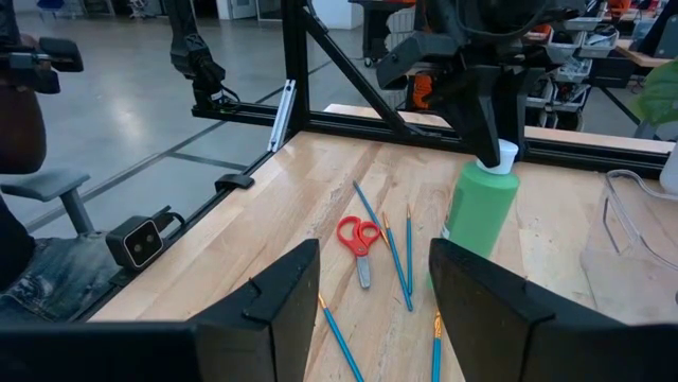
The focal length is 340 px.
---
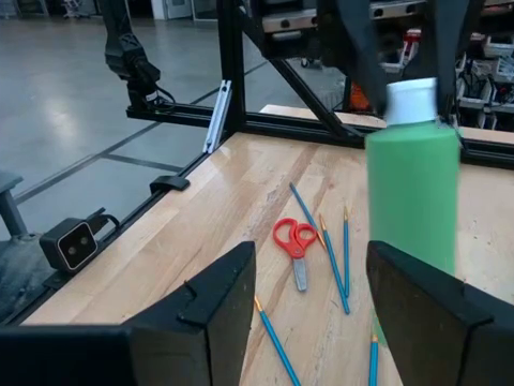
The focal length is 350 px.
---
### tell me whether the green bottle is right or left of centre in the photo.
right

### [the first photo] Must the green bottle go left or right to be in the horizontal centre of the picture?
left

